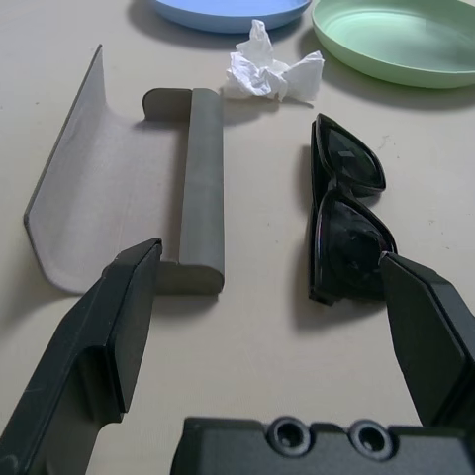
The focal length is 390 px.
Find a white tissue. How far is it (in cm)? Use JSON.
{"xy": [253, 74], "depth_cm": 29.7}
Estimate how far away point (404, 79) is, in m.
0.331
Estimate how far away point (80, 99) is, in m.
0.216
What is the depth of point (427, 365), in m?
0.092
